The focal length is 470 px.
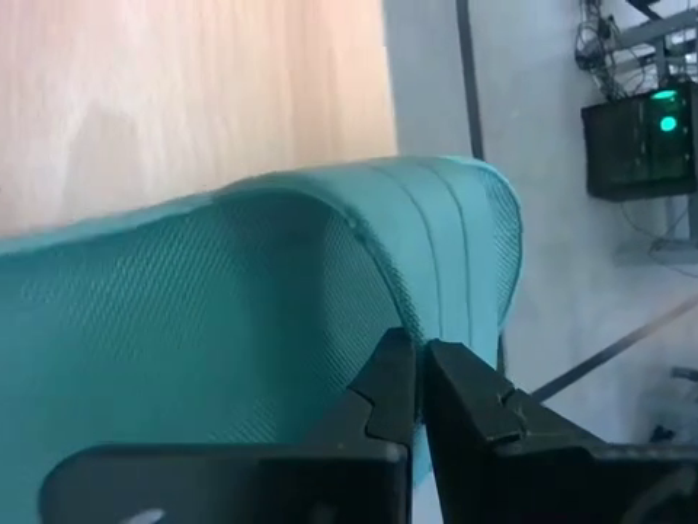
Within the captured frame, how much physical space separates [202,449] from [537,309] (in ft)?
7.303

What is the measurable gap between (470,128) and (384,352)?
6.128 feet

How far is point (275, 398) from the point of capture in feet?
0.458

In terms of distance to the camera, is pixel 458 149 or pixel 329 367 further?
pixel 458 149

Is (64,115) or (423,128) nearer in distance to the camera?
(64,115)

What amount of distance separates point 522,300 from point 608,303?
0.834 meters

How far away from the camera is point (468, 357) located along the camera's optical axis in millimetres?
87

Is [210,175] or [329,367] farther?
[210,175]

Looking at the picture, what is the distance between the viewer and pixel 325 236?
0.134 metres

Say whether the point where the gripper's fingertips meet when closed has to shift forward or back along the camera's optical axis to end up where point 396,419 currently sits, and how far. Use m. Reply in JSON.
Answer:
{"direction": "back", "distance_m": 0.045}

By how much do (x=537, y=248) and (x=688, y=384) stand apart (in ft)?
6.668

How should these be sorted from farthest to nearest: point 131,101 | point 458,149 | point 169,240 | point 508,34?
point 508,34
point 458,149
point 131,101
point 169,240

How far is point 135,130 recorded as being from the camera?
0.155m

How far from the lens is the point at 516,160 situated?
2.008 metres

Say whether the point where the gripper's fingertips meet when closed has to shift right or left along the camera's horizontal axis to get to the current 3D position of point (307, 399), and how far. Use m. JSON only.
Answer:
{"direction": "left", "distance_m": 0.028}

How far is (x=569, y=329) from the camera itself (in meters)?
2.247

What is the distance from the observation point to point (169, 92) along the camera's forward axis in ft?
0.529

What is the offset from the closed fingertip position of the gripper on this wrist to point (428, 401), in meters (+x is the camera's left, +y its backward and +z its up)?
(0.001, 0.020, -0.008)

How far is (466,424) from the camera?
6.7 cm

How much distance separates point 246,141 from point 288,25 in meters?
0.053

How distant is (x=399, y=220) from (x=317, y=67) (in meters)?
0.115

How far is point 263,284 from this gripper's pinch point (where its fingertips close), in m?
0.050

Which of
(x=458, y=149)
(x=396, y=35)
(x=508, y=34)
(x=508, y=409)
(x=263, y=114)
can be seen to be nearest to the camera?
(x=508, y=409)

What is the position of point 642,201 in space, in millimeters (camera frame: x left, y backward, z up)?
(-1655, -2573, 341)

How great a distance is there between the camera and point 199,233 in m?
0.133

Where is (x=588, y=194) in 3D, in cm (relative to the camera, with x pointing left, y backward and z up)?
(-123.7, -237.4, 35.0)

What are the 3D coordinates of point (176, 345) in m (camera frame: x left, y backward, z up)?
(0.047, -0.131, -0.023)
